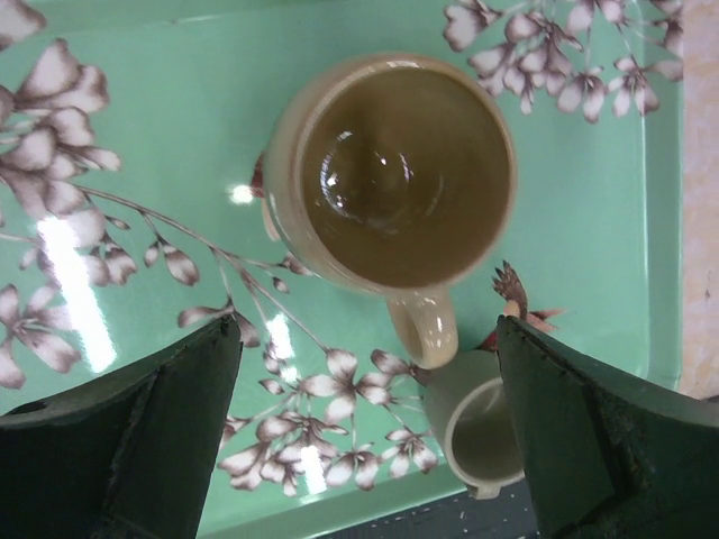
which is deeper the glossy tan cup at column 393, row 168 or the smaller cup at column 483, row 421
the smaller cup

How far would I have to move to get from the glossy tan cup at column 393, row 168 to the smaller cup at column 483, row 421 in a straight line?
about 166 millimetres

Along the viewing direction, how far away is the smooth green floral tray at column 170, row 147?
about 219 millimetres

Which one is closer to the lens, pixel column 449, row 336 or pixel column 576, row 439, in this image?
pixel column 576, row 439

Pixel column 118, row 207 nearer to the lens than pixel column 152, row 510? (yes/no)
no

Which has the larger depth value, pixel column 88, row 253 or pixel column 588, row 161?
pixel column 588, row 161

I want to know how far the smooth green floral tray at column 170, row 147 is from pixel column 588, row 161.
about 240 millimetres

What distance is pixel column 138, row 79 from the camera at?
about 210 millimetres

